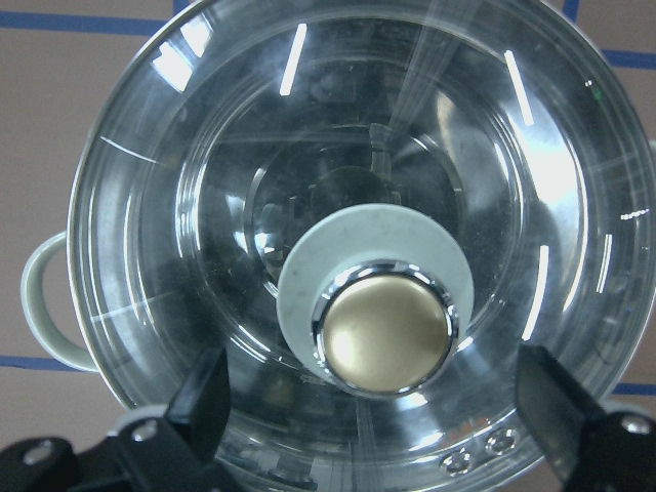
* **the brass-coloured knob at [384, 333] z-depth (inches):** 5.6
* **lens-to-spot at [617, 396] distance (inches):** 14.4
* **the spot at [421, 42] depth (from camera) (inches):** 7.7
